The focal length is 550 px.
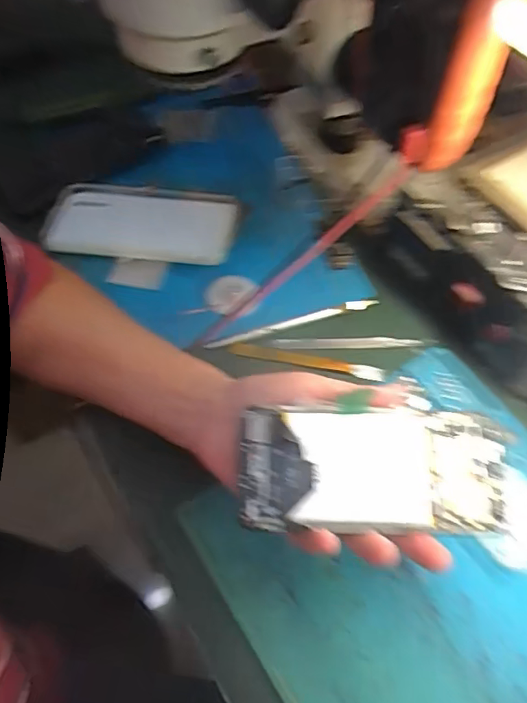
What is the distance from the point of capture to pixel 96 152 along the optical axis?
0.59 meters

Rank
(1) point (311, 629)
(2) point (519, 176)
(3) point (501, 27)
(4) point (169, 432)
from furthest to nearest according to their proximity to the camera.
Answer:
1. (2) point (519, 176)
2. (4) point (169, 432)
3. (1) point (311, 629)
4. (3) point (501, 27)

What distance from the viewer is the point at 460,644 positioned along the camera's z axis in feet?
1.10

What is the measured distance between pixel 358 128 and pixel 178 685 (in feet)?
1.90

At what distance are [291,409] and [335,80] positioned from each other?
0.959 ft

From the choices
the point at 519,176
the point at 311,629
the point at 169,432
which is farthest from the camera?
the point at 519,176

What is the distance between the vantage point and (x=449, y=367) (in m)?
0.44

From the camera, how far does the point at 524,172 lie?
41.8 centimetres

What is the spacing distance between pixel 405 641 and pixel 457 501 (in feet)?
0.31

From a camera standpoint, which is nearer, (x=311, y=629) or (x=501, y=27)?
(x=501, y=27)

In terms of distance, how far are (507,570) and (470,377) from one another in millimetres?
142

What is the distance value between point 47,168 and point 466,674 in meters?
0.58

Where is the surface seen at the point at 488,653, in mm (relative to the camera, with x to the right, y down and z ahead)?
(136, 182, 332)

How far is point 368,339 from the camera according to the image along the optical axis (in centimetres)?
45.8

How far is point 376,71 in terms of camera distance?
0.37 metres

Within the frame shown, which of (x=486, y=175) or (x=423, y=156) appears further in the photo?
(x=486, y=175)

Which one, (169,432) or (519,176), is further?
(519,176)

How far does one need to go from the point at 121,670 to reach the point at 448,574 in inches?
14.68

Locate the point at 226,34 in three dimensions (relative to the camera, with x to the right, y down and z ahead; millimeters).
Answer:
(-25, -213, 371)

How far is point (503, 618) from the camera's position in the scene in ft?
1.12

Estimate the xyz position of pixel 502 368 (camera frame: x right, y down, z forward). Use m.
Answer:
(0.185, 0.013, 0.425)

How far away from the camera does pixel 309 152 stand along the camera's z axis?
56.5cm

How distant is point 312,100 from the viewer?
0.58 meters
